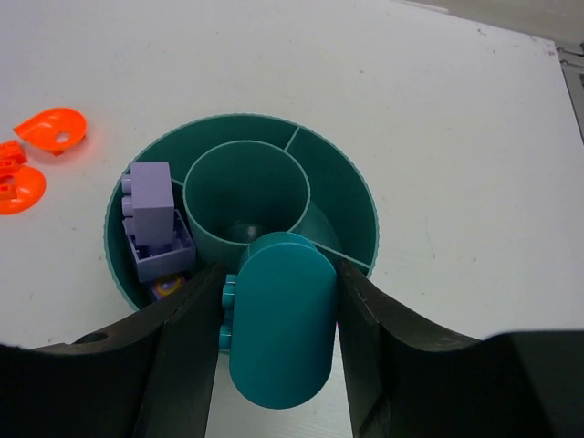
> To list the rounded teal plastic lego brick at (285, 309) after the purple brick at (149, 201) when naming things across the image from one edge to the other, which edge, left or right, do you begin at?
Left
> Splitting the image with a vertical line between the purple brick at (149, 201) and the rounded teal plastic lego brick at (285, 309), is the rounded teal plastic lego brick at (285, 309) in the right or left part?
Right
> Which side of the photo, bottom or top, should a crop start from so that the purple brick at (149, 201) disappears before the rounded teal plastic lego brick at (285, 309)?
Top
